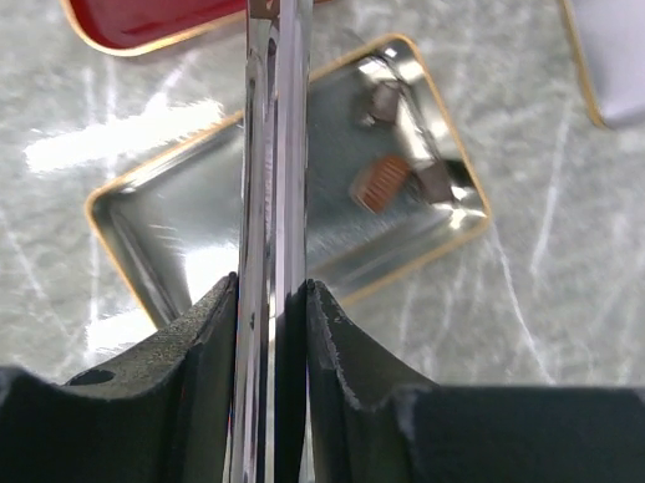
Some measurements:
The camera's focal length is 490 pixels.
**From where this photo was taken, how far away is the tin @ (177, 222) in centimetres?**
29.4 cm

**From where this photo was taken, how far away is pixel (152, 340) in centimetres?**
9.4 cm

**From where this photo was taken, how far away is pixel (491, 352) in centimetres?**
33.7 cm

